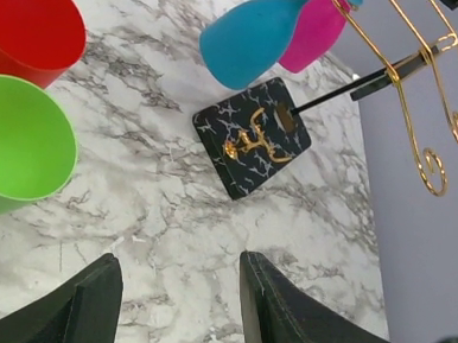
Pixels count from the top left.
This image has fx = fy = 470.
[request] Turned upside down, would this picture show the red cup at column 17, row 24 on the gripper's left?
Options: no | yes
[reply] no
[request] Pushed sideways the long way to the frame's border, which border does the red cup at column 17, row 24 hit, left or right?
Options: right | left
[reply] right
